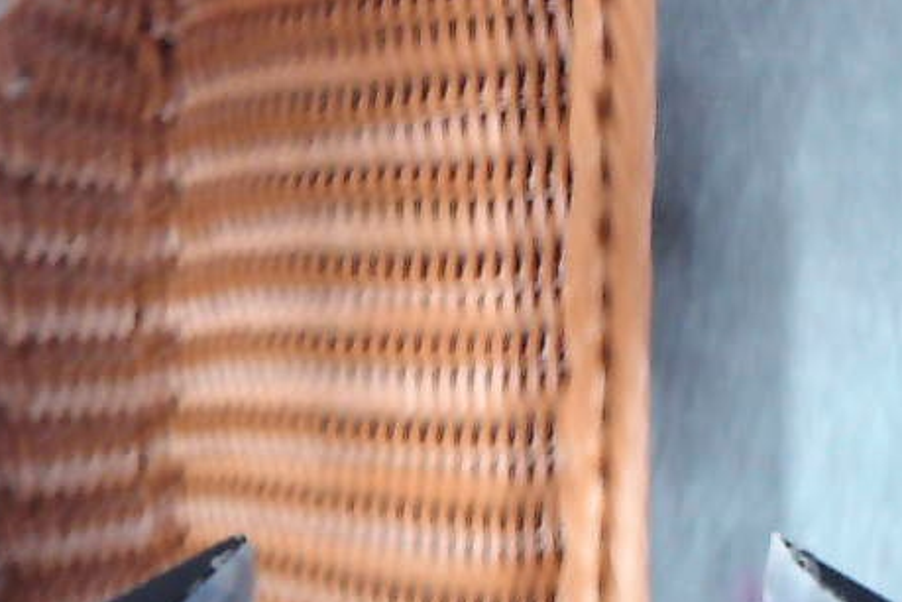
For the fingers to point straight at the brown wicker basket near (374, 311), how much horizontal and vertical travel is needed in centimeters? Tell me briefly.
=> 4.0 cm left and 0.6 cm up.
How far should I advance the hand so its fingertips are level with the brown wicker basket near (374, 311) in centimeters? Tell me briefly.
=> Roughly 11.4 cm ahead of the tips.
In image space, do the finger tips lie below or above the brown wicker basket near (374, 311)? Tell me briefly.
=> The finger tips appear below the brown wicker basket near (374, 311) in the image.
